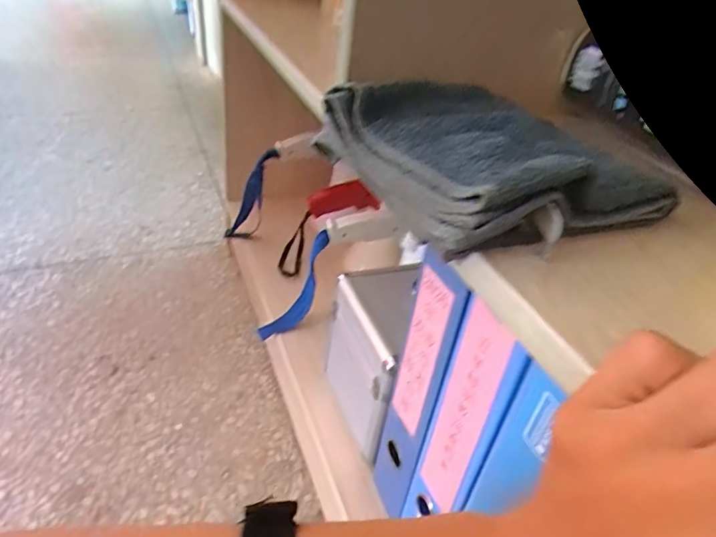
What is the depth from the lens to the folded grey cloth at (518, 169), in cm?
29.8
